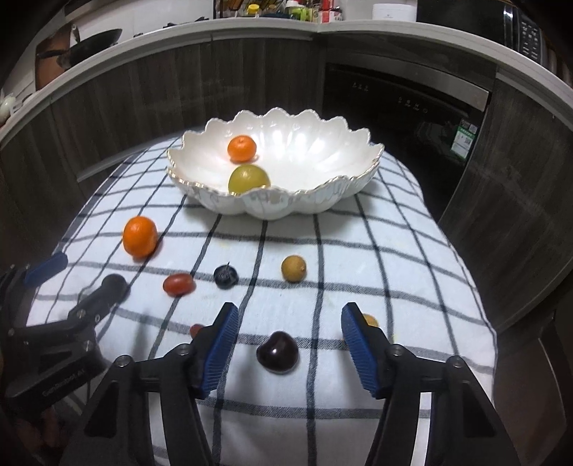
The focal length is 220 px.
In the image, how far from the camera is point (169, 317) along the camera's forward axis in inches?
6.44

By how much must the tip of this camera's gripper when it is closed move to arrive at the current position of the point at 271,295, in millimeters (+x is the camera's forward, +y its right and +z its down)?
(56, -17, 4)

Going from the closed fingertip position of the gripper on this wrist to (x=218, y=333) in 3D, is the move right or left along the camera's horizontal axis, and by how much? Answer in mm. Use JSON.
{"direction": "left", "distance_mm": 32}

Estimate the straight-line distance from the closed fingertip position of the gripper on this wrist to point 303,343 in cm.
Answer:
4.6

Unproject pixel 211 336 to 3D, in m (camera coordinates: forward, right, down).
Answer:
(0.085, -0.033, 0.038)

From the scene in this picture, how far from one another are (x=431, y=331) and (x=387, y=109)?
0.582 meters

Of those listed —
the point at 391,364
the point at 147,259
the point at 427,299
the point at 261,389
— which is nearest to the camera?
the point at 391,364

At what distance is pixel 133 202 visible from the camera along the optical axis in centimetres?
27.0

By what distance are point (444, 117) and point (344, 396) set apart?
0.546 m

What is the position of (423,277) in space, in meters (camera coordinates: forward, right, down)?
(0.192, 0.135, 0.030)

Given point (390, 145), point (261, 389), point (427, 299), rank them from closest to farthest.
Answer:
point (261, 389)
point (427, 299)
point (390, 145)

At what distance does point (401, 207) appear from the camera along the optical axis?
0.883 ft

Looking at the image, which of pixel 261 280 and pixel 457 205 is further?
pixel 457 205

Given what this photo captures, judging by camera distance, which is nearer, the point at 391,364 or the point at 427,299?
the point at 391,364

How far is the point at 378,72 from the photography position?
43.9cm

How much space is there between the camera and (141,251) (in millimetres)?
191

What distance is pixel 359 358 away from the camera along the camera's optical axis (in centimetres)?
8.6

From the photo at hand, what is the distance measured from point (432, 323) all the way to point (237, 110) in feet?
2.649

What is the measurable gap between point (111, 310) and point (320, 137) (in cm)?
38.5

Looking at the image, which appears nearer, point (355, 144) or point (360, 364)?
point (360, 364)

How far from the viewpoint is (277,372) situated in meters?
0.140

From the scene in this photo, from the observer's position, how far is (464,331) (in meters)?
0.145

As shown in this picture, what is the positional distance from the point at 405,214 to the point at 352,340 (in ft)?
0.722

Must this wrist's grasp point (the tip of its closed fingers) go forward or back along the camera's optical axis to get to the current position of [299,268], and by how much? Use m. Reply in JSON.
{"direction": "forward", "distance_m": 0.056}

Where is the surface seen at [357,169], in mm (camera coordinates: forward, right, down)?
(274, 91, -104)

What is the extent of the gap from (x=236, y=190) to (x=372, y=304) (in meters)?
0.177

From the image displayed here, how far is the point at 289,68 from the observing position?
0.603 m
